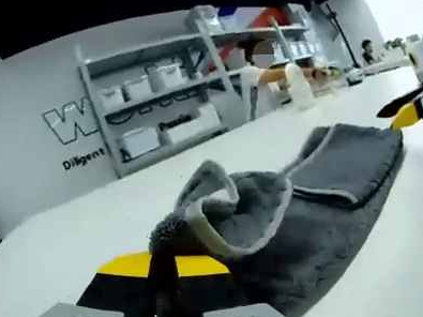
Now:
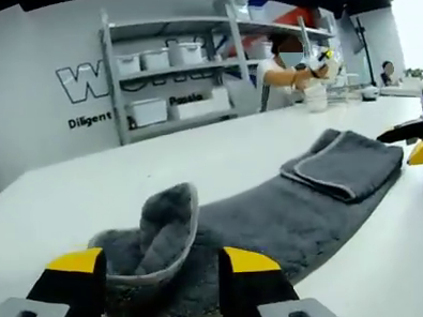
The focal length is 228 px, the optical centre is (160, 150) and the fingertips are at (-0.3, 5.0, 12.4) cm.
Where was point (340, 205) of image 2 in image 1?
[341, 214]
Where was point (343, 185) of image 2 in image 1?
[341, 190]
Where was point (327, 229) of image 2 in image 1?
[330, 248]
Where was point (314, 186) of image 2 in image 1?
[310, 198]
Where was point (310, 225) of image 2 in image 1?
[308, 248]
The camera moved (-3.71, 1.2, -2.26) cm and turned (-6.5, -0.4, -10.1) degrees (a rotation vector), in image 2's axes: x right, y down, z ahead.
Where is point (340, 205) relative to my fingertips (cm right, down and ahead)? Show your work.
Match in image 1: (341, 214)
Lens distortion: too large to triangulate
Depth ≈ 19.6 cm
Right of the camera ≈ 20.7 cm
Down from the camera ≈ 6.2 cm
Offset = (right, down, depth) - fingertips = (20.7, 6.2, 19.6) - (-0.3, 5.0, 12.4) = (21.0, 1.2, 7.2) cm
If I closed now, would that point be between the fingertips? no
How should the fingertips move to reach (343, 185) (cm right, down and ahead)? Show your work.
Match in image 1: (341, 190)
Lens distortion: too large to triangulate
Depth ≈ 21.0 cm
Right of the camera ≈ 22.5 cm
Down from the camera ≈ 4.3 cm
Offset = (right, down, depth) - fingertips = (22.5, 4.3, 21.0) - (-0.3, 5.0, 12.4) = (22.8, -0.7, 8.6) cm
If I closed now, would that point be between the fingertips? no
